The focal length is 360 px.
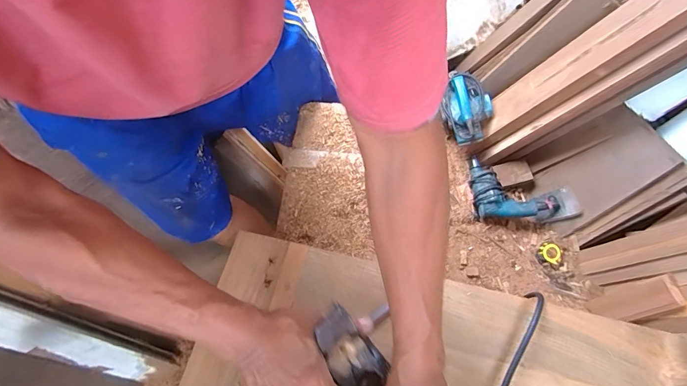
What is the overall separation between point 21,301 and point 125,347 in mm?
223

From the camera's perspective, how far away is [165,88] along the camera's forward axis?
0.298 m

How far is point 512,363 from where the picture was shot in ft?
1.435

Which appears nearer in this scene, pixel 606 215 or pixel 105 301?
pixel 105 301

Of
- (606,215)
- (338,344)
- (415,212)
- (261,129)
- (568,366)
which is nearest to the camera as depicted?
(415,212)

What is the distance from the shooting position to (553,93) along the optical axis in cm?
100.9

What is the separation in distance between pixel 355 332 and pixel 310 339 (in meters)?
0.051

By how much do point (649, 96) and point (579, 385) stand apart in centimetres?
100.0

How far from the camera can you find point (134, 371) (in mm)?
803

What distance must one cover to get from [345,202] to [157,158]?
30.2 centimetres

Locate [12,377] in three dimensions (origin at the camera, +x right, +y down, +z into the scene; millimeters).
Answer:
(-573, 320, 632)

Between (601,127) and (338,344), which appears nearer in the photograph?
(338,344)

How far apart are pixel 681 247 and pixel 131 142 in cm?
126.5

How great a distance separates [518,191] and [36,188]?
122.5 cm

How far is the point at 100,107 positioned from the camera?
0.324m

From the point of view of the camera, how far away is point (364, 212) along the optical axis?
582 millimetres

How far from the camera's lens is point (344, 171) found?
0.612 metres

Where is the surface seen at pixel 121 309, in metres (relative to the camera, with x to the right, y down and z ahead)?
(-0.192, 0.102, 0.317)

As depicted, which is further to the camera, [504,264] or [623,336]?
[504,264]

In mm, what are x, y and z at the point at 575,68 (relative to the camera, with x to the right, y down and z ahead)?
(616, -329, 957)

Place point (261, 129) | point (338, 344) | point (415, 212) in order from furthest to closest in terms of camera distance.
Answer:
point (261, 129) → point (338, 344) → point (415, 212)

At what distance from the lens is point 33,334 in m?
0.619

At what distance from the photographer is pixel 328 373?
353mm
